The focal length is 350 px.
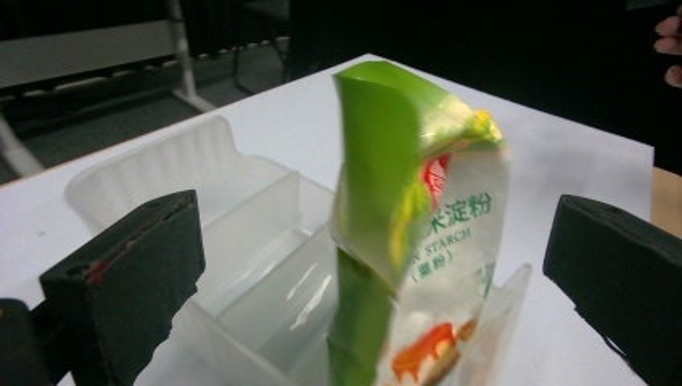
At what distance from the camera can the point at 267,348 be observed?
22.4 centimetres

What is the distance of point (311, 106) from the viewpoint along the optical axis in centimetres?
50.7

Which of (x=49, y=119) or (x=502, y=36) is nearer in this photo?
(x=502, y=36)

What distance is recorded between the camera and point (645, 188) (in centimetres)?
42.3

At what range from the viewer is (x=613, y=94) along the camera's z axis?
0.74 m

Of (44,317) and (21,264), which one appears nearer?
(44,317)

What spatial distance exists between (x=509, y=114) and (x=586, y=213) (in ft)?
1.78

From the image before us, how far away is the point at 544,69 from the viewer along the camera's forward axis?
0.83 m

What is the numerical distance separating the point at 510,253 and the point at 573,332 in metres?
0.08

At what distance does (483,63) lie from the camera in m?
0.95

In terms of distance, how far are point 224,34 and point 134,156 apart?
7.975ft

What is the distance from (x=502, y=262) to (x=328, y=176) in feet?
0.62

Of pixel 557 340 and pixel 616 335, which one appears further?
pixel 557 340

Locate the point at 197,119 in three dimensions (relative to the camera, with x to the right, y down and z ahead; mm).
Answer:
(-185, -95, 448)

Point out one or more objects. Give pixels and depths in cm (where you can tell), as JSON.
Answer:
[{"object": "bin wall", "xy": [185, 161], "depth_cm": 25.9}, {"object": "bag", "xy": [419, 224]}]

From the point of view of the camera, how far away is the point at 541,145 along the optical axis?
485mm

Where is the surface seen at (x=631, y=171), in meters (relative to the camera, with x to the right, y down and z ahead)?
(0.380, -0.029, 0.454)

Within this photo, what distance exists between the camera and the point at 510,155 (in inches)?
17.97
